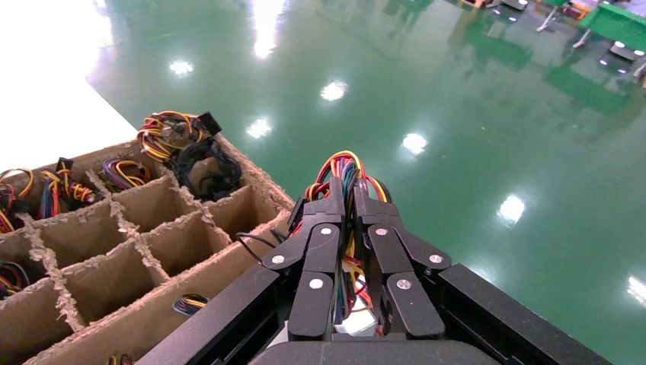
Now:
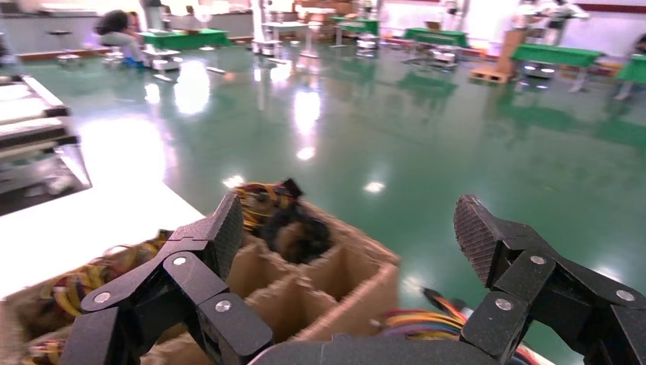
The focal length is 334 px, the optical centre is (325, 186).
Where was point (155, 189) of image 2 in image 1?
[76, 85]
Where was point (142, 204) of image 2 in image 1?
[60, 101]
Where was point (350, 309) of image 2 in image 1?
[240, 249]
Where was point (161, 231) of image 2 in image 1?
[60, 159]
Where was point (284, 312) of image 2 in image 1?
[188, 241]
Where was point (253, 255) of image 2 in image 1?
[163, 187]
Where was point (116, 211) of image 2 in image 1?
[29, 106]
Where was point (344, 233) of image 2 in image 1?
[253, 174]
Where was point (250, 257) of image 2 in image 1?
[160, 188]
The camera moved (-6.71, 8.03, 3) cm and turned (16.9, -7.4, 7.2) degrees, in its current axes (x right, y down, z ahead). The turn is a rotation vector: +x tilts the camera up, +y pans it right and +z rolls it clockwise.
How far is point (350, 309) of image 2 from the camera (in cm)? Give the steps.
In image 1: (240, 249)
Lens distortion: small
Without the rotation = (240, 249) rotated by (-16.9, 7.4, -7.2) degrees = (294, 366)
Shift in y = 366 - 309 = 57 px
Pixels from centre = 366 - 186 = 180 px
Depth = (focal length * move down - pixels from centre * move ahead) / shift = (334 * 8.03 - 180 * 3) / 57 = (2682.02 - 540) / 57 = 2142.02 / 57 = 37.6 cm
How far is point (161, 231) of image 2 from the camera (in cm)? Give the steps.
In image 1: (60, 159)
Lens distortion: small
Without the rotation = (60, 159) rotated by (-16.9, 7.4, -7.2) degrees = (122, 286)
Shift in y = 286 - 231 = 55 px
Pixels from centre = 286 - 186 = 100 px
Depth = (focal length * move down - pixels from centre * move ahead) / shift = (334 * 8.03 - 100 * 3) / 55 = (2682.02 - 300) / 55 = 2382.02 / 55 = 43.3 cm
